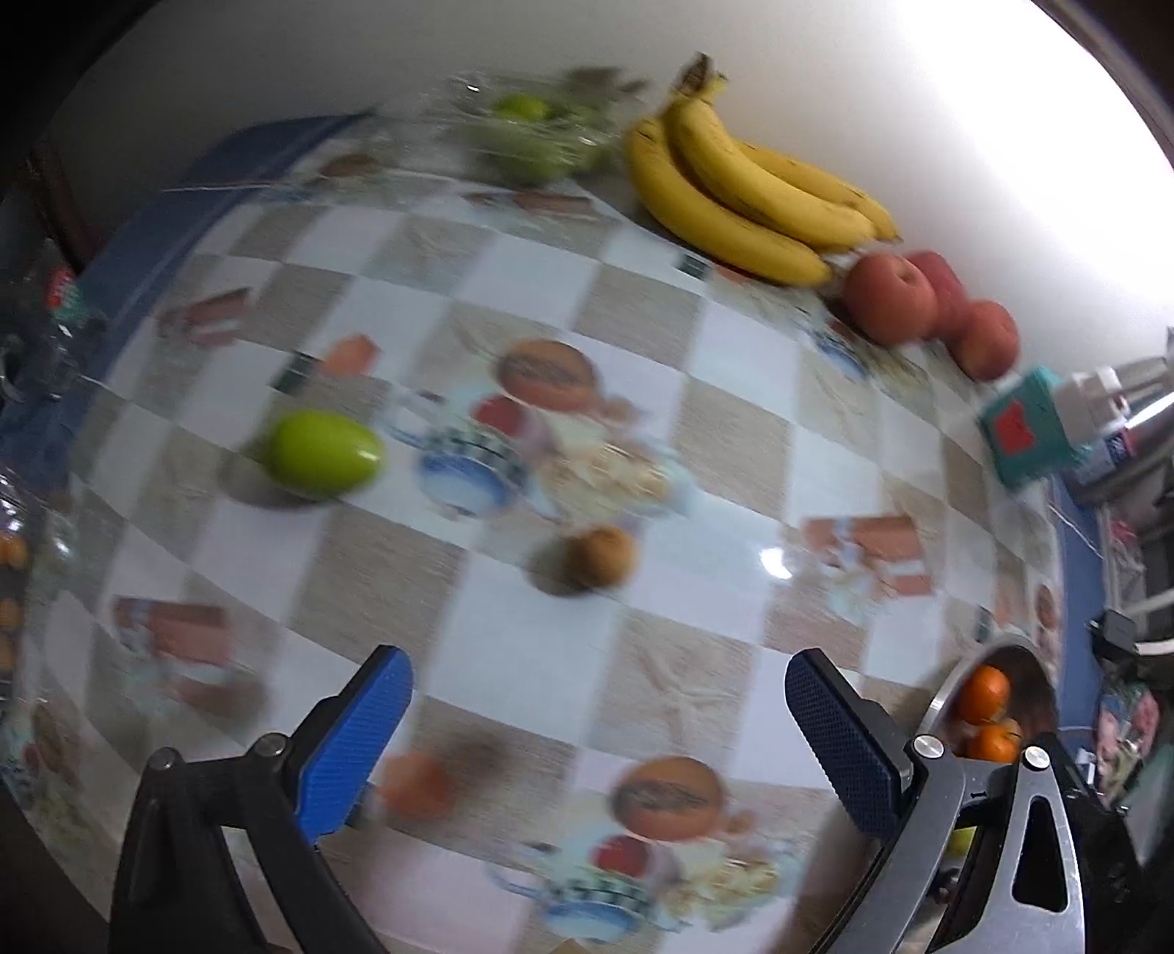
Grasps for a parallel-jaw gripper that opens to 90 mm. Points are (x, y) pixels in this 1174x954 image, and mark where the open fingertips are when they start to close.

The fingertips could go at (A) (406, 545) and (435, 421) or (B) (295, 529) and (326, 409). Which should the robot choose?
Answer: B

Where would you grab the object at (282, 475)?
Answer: [[320, 528], [346, 412]]

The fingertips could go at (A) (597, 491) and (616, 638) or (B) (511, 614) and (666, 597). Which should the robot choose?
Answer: A

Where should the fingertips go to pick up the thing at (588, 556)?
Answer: [[557, 526], [640, 600]]

